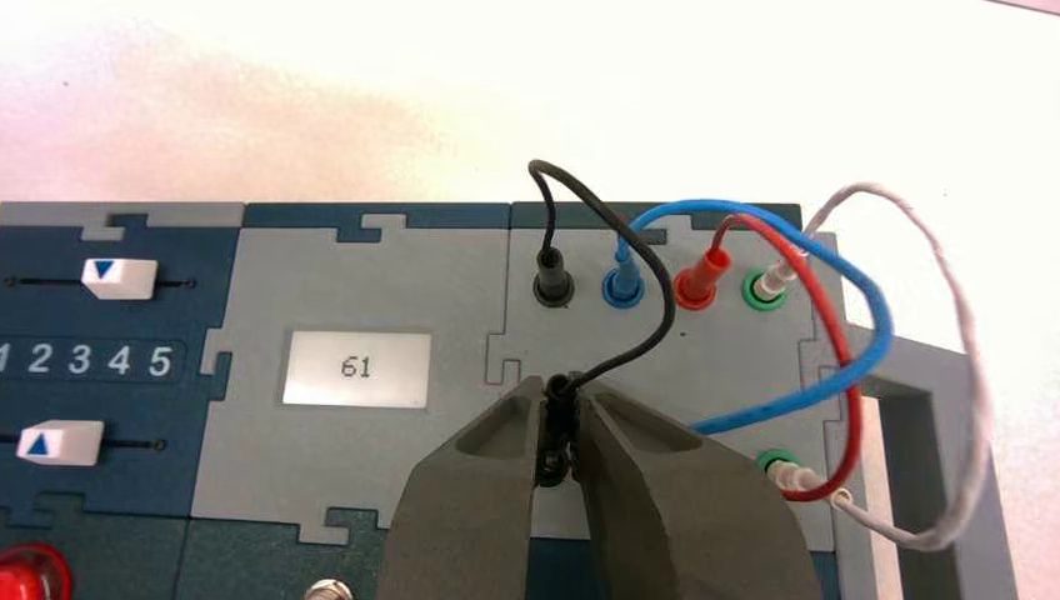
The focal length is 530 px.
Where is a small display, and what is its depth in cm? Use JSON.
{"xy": [351, 368], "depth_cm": 18.3}
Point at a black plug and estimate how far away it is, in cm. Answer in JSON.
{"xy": [554, 281], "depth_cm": 16.5}
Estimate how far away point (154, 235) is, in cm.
20.0
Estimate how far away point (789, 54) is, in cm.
29.9
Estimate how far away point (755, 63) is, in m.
0.300
